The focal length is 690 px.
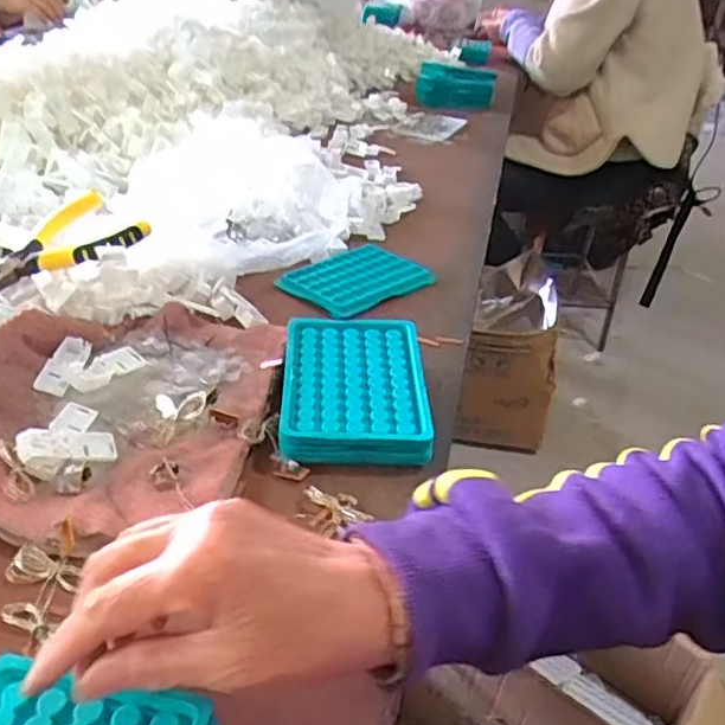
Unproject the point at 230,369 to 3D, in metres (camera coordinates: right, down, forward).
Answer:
(-0.097, 0.005, 0.505)

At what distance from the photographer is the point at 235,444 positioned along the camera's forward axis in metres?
0.43

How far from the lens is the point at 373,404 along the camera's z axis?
1.496 ft

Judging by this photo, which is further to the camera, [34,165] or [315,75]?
[315,75]

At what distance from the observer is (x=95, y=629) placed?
0.779ft

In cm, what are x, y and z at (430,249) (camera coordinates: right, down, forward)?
(7.5, -12.4, 76.5)

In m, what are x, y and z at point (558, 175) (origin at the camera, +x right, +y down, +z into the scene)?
(0.463, -0.440, 1.651)

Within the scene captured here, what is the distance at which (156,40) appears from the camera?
1012 millimetres

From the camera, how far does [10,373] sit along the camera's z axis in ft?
1.46

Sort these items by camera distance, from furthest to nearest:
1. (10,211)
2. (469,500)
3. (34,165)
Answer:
(34,165) → (10,211) → (469,500)

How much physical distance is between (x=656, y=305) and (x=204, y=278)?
6.367 ft

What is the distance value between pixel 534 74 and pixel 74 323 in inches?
55.32

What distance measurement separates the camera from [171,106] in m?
0.94

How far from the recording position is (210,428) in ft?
1.46

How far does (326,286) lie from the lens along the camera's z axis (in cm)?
62.7

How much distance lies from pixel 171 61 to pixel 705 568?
3.191 ft

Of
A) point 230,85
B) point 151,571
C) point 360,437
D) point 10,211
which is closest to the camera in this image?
point 151,571

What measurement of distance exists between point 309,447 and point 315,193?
0.34 metres

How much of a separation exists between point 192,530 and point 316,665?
6.7cm

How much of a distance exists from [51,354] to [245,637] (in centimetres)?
31.4

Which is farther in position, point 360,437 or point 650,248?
point 650,248

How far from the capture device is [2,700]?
0.27 m

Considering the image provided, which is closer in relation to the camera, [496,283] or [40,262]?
[40,262]
